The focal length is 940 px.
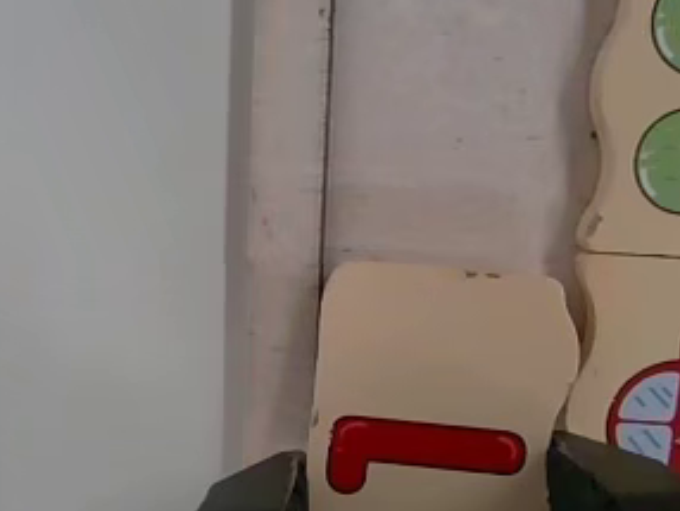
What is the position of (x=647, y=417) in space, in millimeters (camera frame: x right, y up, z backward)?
(34, -18, -103)

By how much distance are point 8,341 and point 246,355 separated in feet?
0.092

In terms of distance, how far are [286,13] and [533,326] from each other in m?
0.042

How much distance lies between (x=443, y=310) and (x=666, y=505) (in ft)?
0.103

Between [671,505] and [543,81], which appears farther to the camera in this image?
[543,81]

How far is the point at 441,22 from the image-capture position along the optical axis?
10.2 centimetres

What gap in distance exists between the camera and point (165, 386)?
0.109 meters

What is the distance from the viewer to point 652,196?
101 mm

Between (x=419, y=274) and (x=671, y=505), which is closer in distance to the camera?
(x=671, y=505)

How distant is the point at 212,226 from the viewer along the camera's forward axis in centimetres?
10.6

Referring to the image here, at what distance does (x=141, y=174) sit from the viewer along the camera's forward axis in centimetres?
10.6

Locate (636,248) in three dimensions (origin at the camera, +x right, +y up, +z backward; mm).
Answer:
(32, 1, -102)

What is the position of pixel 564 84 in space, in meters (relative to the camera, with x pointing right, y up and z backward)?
(0.024, 0.018, -0.101)

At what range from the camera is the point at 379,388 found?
9.6 cm

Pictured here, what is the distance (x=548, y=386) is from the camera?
0.096 m

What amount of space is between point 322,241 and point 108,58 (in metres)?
0.030

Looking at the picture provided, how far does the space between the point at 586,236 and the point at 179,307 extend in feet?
0.151

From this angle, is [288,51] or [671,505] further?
[288,51]

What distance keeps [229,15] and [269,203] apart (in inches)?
0.79

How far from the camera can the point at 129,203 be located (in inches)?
4.19

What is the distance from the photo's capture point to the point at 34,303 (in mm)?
108
